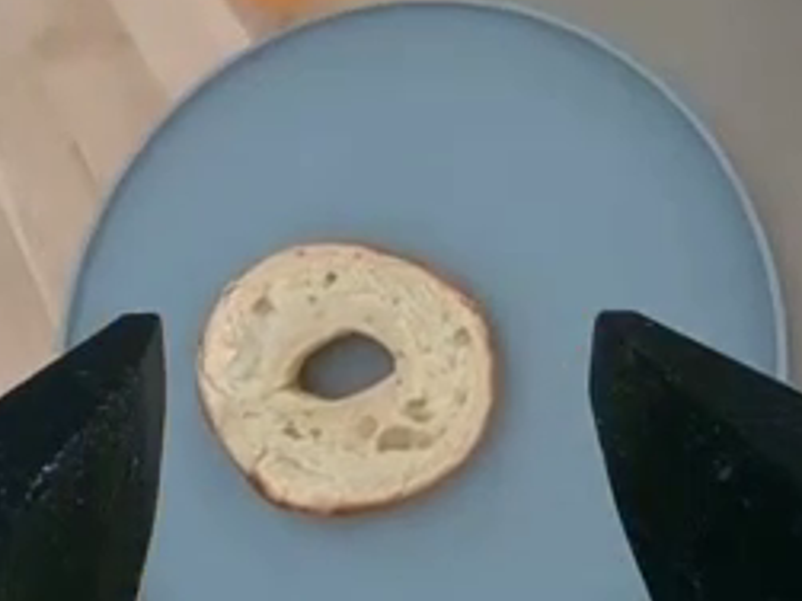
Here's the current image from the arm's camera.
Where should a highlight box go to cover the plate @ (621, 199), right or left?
right
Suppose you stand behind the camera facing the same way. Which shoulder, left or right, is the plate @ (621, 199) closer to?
right
